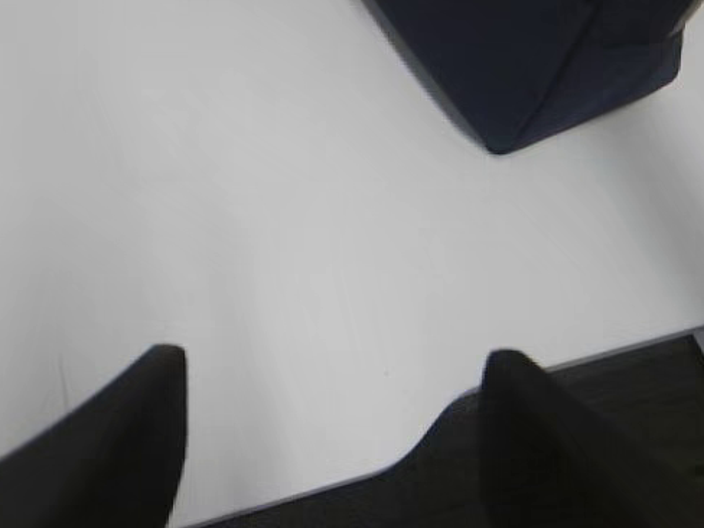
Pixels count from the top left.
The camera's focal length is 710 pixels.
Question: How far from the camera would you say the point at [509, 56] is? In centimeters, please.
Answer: 37.9cm

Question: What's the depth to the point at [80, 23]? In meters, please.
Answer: 0.445m

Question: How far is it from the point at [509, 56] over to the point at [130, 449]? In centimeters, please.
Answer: 33.9cm

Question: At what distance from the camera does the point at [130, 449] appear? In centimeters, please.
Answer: 8.8cm

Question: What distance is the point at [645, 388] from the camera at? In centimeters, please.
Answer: 123.0cm

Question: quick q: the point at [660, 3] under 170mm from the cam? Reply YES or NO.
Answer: NO

